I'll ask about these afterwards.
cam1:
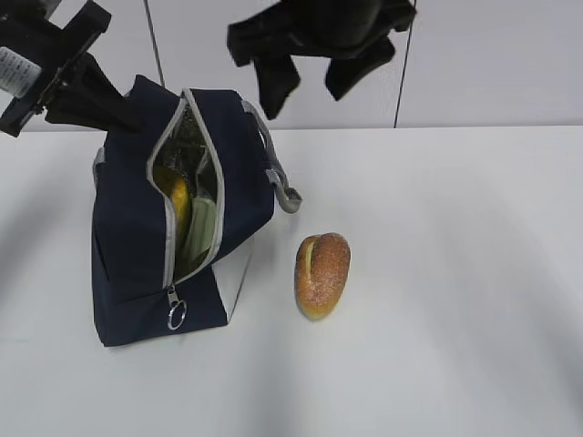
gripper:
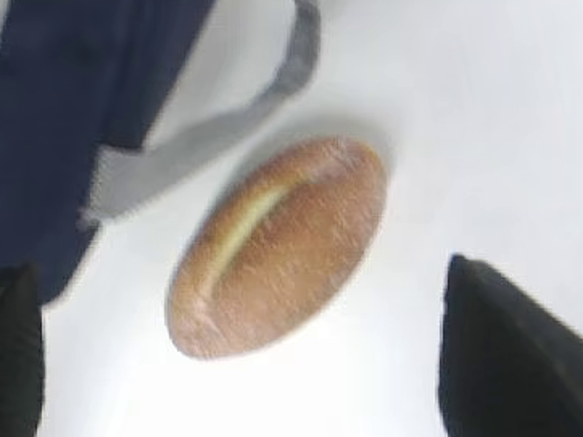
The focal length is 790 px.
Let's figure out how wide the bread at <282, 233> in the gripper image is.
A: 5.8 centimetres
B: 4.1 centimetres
A
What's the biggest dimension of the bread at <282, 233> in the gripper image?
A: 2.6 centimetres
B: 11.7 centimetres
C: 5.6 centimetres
B
